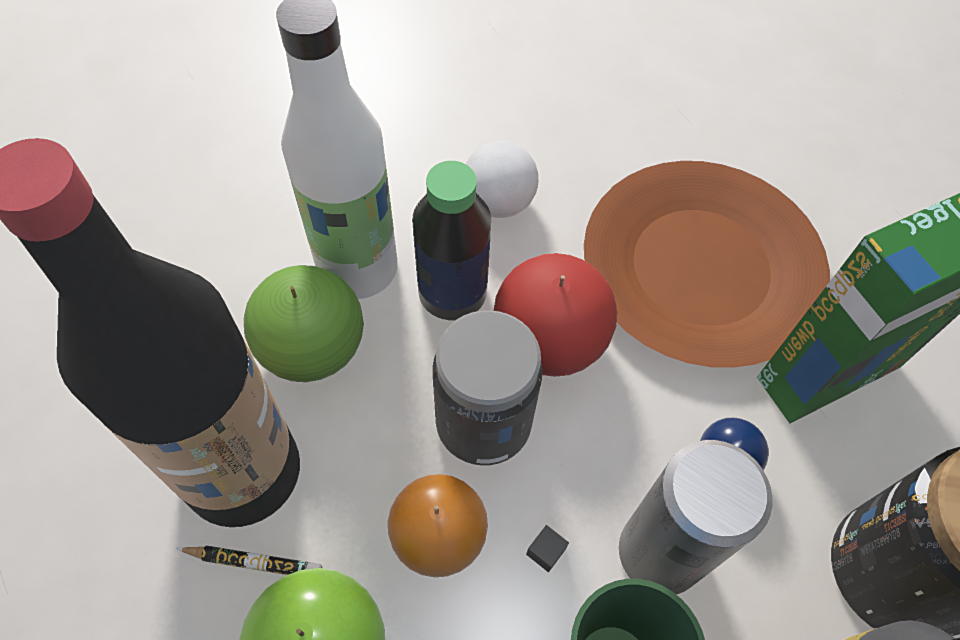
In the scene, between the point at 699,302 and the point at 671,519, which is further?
the point at 699,302

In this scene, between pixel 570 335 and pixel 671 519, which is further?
pixel 570 335

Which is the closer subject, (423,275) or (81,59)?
(423,275)

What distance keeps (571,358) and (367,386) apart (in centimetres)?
14.3

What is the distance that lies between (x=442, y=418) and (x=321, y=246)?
0.469 ft

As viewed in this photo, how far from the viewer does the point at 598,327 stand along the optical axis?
51.6 cm

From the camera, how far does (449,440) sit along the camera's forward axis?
1.687ft

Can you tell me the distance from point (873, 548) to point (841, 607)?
66mm

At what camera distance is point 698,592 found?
500mm

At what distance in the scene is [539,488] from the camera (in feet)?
1.74

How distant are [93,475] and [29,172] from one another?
0.32m

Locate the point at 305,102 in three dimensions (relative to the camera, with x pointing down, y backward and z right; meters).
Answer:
(-0.117, -0.440, -0.094)

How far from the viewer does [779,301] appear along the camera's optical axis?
0.59m

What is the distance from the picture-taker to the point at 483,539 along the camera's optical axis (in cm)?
47.8

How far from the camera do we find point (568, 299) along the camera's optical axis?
510 mm

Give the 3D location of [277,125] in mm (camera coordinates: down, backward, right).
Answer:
(-159, -670, -166)

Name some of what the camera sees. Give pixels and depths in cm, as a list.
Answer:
- jar [486, 386]: 45.0 cm
- bottle [150, 347]: 33.3 cm

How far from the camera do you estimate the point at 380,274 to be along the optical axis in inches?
22.77
